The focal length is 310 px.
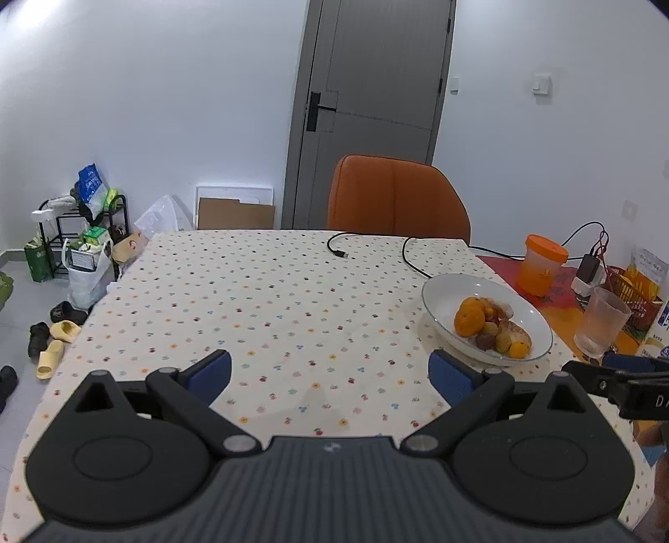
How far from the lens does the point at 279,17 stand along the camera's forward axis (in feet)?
4.096

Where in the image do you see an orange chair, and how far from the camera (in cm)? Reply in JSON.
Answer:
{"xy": [397, 198], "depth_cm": 86.3}

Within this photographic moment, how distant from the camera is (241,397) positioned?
10.61 inches

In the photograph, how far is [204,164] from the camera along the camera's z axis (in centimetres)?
159.9

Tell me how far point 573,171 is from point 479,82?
2.587 feet

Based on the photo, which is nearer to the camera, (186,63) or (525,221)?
(525,221)

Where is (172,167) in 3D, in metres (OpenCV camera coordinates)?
(-0.932, -0.650, 1.559)

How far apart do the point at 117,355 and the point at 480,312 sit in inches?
17.68

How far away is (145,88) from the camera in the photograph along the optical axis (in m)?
1.285

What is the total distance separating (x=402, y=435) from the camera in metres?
0.251

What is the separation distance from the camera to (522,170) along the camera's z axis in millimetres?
1073

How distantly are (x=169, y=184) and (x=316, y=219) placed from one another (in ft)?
3.058

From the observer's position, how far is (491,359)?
0.316m

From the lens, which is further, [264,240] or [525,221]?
[525,221]

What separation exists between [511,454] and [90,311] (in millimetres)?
1854

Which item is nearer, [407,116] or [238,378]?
[238,378]

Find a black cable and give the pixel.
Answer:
[340,253]

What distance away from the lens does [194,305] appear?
0.380m

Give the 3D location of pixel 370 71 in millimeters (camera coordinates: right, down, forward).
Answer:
(217, -1188, 1486)
